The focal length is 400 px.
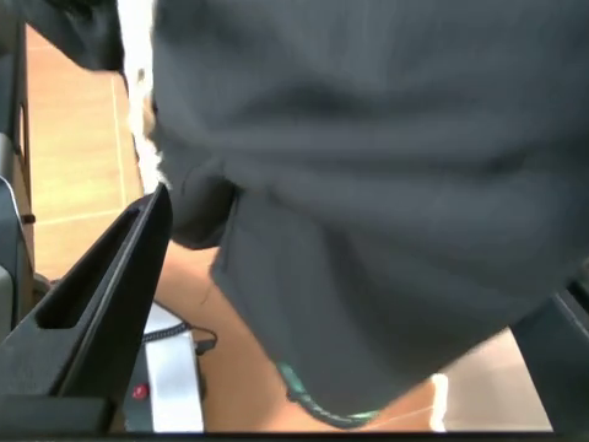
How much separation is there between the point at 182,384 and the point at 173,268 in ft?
1.38

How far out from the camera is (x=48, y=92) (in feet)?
4.80

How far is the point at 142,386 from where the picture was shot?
846 millimetres

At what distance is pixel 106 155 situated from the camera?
4.531 feet

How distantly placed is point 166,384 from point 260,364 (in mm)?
319

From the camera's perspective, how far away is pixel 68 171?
1335 mm

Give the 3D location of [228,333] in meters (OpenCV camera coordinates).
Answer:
(-0.194, 0.328, 1.154)

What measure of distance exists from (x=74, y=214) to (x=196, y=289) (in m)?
0.48

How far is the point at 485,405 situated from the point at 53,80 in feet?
5.93

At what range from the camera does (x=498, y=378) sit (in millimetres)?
983

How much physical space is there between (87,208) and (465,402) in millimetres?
1289

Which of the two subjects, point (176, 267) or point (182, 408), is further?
point (176, 267)

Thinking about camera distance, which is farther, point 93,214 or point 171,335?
point 93,214

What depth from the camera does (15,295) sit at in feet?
1.09

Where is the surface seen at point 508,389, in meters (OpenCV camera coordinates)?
(0.513, 0.405, 0.950)

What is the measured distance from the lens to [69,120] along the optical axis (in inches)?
55.97

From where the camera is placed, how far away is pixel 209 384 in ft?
3.56

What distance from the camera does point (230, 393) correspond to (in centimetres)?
108.3

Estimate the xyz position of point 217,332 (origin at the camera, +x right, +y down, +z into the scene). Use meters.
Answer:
(-0.226, 0.324, 1.149)

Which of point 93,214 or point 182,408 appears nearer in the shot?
point 182,408

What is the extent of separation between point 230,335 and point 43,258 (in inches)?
24.80
